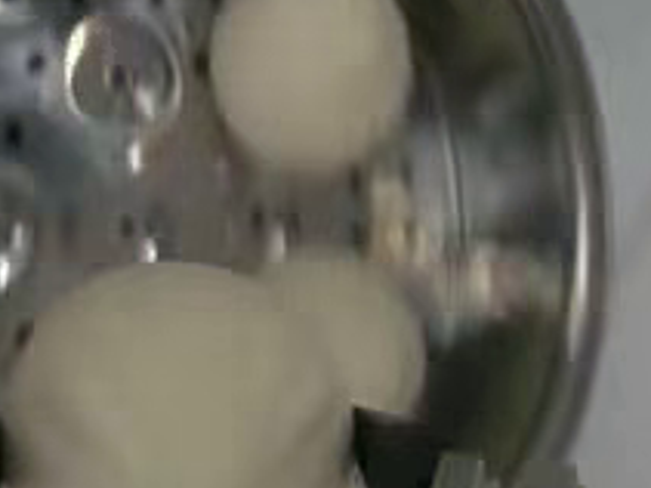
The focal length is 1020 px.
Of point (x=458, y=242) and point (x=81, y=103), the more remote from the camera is point (x=458, y=242).
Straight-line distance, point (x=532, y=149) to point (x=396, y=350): 8.8 centimeters.
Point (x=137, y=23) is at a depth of 35.8 centimeters.
